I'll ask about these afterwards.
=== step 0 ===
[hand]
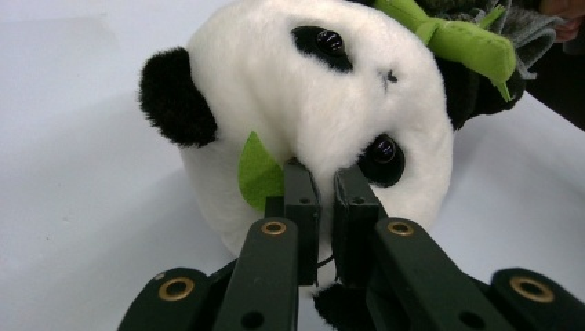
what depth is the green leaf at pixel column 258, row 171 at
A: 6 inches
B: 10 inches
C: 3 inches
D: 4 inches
D: 4 inches
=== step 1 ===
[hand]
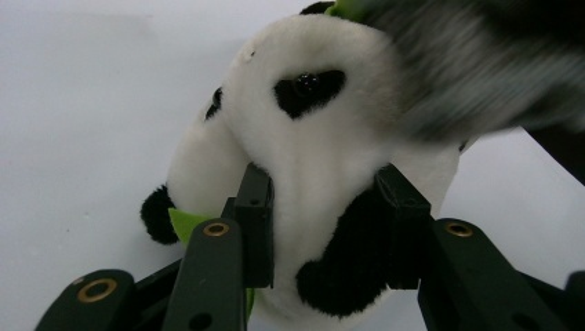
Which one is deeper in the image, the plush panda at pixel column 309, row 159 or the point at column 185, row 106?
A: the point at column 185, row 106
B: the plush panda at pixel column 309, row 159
A: the point at column 185, row 106
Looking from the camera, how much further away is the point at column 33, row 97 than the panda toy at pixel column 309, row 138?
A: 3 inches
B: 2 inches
A: 3 inches
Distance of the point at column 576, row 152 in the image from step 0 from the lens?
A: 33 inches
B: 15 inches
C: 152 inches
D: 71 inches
B: 15 inches
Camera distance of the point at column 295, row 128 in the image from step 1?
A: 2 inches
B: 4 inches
B: 4 inches
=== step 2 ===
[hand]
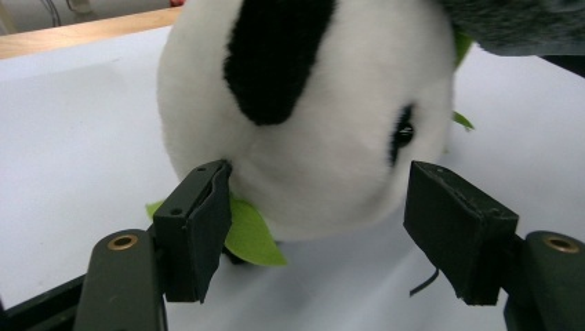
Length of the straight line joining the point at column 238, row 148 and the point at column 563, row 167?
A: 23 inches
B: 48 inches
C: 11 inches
C: 11 inches
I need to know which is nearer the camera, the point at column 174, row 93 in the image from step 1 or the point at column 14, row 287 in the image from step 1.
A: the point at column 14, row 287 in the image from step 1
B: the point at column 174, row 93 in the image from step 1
A: the point at column 14, row 287 in the image from step 1
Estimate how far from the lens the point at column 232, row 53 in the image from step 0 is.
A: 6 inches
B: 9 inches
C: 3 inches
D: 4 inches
D: 4 inches
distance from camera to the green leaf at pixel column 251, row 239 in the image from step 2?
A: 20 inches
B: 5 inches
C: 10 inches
B: 5 inches
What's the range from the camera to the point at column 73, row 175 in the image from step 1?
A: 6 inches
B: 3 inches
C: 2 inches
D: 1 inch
A: 6 inches
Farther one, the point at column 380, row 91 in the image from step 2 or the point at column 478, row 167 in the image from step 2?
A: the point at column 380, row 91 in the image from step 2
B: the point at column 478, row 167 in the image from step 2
B: the point at column 478, row 167 in the image from step 2
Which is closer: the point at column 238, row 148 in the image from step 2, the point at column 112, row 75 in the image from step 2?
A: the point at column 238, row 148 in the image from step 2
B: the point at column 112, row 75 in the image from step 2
A: the point at column 238, row 148 in the image from step 2
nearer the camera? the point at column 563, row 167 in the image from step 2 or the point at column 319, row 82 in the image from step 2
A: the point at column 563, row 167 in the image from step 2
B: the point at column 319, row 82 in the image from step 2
B: the point at column 319, row 82 in the image from step 2
